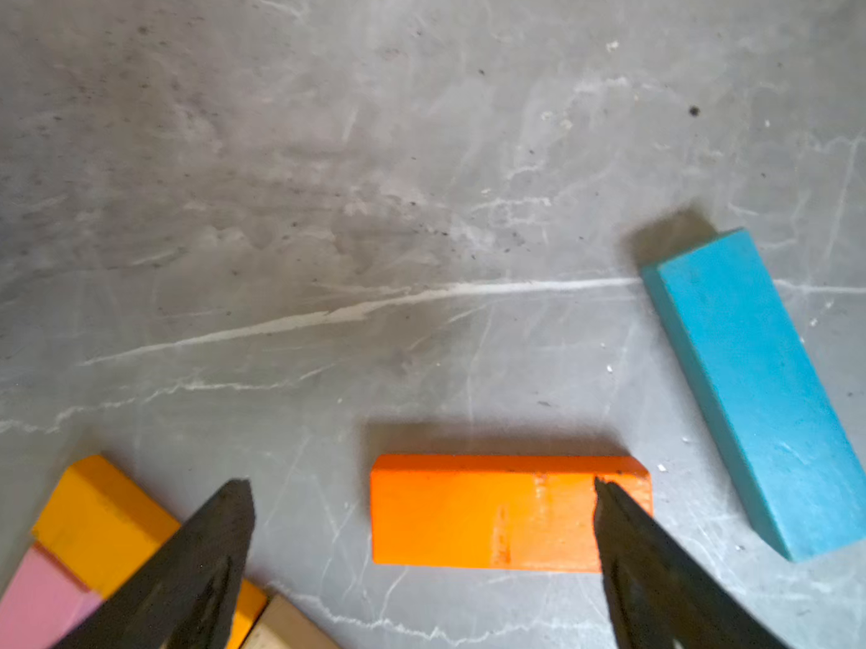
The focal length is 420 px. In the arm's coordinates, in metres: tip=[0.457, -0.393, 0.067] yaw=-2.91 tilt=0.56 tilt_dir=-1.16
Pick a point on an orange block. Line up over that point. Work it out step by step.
Orange block: at (467, 512)
Going straight down, the gripper lands at: (432, 431)
Offset right in the image ≈ 0.012 m
Offset up in the image ≈ -0.020 m
Image right, in the arm's axes = (cos(yaw), sin(yaw)) = (cos(-2.91), sin(-2.91)) = (-0.973, -0.230)
Image up, in the arm's axes = (-sin(yaw), cos(yaw)) = (0.230, -0.973)
Move = offset right × image right + offset up × image up = 0.012 × (-0.973, -0.230) + (-0.020) × (0.230, -0.973) = (-0.016, 0.017) m
New position = tip + move = (0.457, -0.393) + (-0.016, 0.017) = (0.441, -0.376) m
Length of the move = √((-0.016)² + 0.017²) = 0.023 m
Lined up before moving (within 0.02 m)? 0.023 ≥ 0.02, so no
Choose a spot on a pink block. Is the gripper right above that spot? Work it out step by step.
Pink block: at (48, 603)
Going straight down, the gripper lands at: (432, 431)
Offset right in the image ≈ -0.140 m
Offset up in the image ≈ -0.059 m
Image right, in the arm's axes = (cos(yaw), sin(yaw)) = (cos(-2.91), sin(-2.91)) = (-0.973, -0.230)
Image up, in the arm's axes = (-sin(yaw), cos(yaw)) = (0.230, -0.973)
Move = offset right × image right + offset up × image up = -0.140 × (-0.973, -0.230) + (-0.059) × (0.230, -0.973) = (0.123, 0.090) m
New position = tip + move = (0.457, -0.393) + (0.123, 0.090) = (0.580, -0.303) m
Length of the move = √(0.123² + 0.090²) = 0.152 m
Lined up (within 0.02 m)? 0.152 ≥ 0.02, so no
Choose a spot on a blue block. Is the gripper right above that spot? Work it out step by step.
Blue block: at (802, 484)
Going straight down, the gripper lands at: (432, 431)
Offset right in the image ≈ 0.113 m
Offset up in the image ≈ -0.008 m
Image right, in the arm's axes = (cos(yaw), sin(yaw)) = (cos(-2.91), sin(-2.91)) = (-0.973, -0.230)
Image up, in the arm's axes = (-sin(yaw), cos(yaw)) = (0.230, -0.973)
Move = offset right × image right + offset up × image up = 0.113 × (-0.973, -0.230) + (-0.008) × (0.230, -0.973) = (-0.112, -0.018) m
New position = tip + move = (0.457, -0.393) + (-0.112, -0.018) = (0.345, -0.411) m
Length of the move = √((-0.112)² + (-0.018)²) = 0.113 m
Lined up (within 0.02 m)? 0.113 ≥ 0.02, so no
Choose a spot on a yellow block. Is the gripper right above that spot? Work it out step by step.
Yellow block: at (102, 525)
Going straight down, the gripper lands at: (432, 431)
Offset right in the image ≈ -0.119 m
Offset up in the image ≈ -0.031 m
Image right, in the arm's axes = (cos(yaw), sin(yaw)) = (cos(-2.91), sin(-2.91)) = (-0.973, -0.230)
Image up, in the arm's axes = (-sin(yaw), cos(yaw)) = (0.230, -0.973)
Move = offset right × image right + offset up × image up = -0.119 × (-0.973, -0.230) + (-0.031) × (0.230, -0.973) = (0.109, 0.058) m
New position = tip + move = (0.457, -0.393) + (0.109, 0.058) = (0.566, -0.335) m
Length of the move = √(0.109² + 0.058²) = 0.123 m
Lined up (within 0.02 m)? 0.123 ≥ 0.02, so no
